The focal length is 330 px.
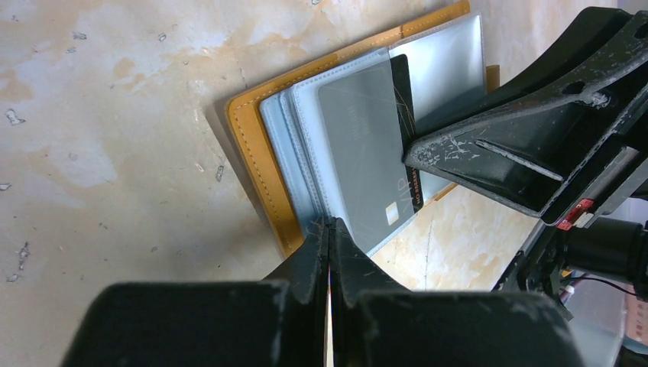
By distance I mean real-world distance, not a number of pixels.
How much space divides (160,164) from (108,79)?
3.0 centimetres

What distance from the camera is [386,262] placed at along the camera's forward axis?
19.4 centimetres

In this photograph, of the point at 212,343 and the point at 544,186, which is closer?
the point at 212,343

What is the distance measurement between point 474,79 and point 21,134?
20.5 cm

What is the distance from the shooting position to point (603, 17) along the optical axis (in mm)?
157

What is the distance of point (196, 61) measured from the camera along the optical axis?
0.115 m

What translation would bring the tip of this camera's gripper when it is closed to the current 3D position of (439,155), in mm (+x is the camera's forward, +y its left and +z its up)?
(19, -56, 34)

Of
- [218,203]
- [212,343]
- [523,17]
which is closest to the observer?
[212,343]

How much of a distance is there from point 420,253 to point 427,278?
0.023m

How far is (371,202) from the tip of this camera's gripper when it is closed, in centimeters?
2.6

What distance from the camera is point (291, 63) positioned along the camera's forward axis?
13.9cm

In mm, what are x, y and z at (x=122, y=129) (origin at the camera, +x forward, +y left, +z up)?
(104, 66, 17)

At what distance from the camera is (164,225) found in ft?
0.380

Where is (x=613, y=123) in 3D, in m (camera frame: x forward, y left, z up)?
(0.147, -0.129, 0.027)

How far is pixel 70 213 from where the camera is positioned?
0.099 metres

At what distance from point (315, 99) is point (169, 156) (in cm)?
5.7

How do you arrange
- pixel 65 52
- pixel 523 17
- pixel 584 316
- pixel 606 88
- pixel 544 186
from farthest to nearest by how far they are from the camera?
pixel 584 316, pixel 523 17, pixel 544 186, pixel 606 88, pixel 65 52

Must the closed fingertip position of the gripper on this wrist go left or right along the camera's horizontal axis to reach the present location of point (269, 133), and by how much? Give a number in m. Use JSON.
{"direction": "left", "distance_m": 0.023}

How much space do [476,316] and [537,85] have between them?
6.70 inches

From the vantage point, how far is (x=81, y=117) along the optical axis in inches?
3.83

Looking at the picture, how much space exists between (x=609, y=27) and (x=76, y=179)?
22.6cm

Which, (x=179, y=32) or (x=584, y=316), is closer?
(x=179, y=32)

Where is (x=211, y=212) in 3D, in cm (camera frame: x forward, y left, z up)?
(12.6, 4.5, -1.1)

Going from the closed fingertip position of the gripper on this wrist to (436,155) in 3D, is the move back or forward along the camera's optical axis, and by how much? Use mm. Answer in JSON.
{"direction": "forward", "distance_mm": 19}

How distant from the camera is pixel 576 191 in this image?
16.0 cm

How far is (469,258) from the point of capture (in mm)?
257

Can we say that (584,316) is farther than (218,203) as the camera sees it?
Yes
